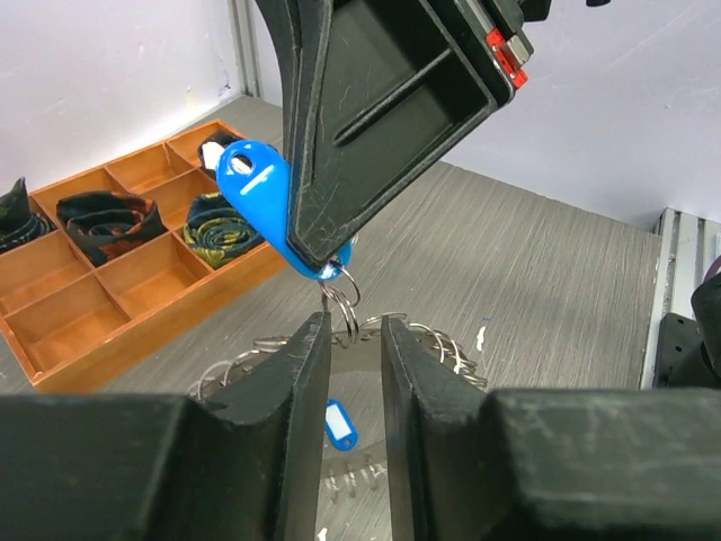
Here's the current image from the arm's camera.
Q: Quick one: is the orange compartment tray at <158, 269> closer to the lens than the blue teardrop plastic key tag at <250, 183>, or farther?
A: Farther.
Q: From the gripper, is the orange compartment tray at <158, 269> toward the right or left edge of the image?
A: Left.
Q: Tell me: which way should the gripper move sideways to line up with the blue teardrop plastic key tag at <250, 183>, left or right?
A: Left.
Q: Which way does the orange compartment tray at <158, 269> have to go in the picture to reach the blue teardrop plastic key tag at <250, 183>? Up or down?
A: Up.
